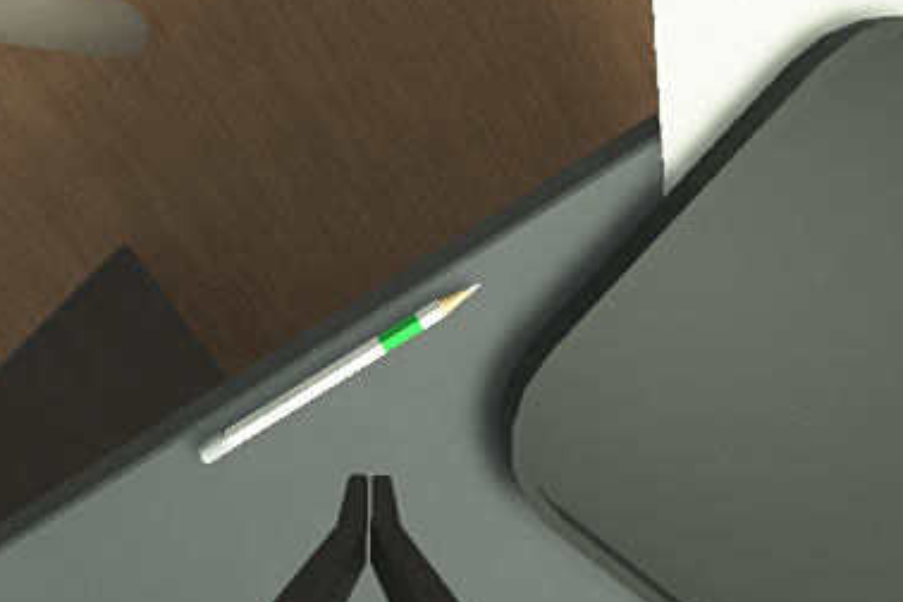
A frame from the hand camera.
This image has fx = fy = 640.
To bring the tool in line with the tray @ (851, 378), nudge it right.
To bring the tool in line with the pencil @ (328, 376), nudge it left.
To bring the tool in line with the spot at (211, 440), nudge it left.
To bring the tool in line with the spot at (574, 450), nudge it right.
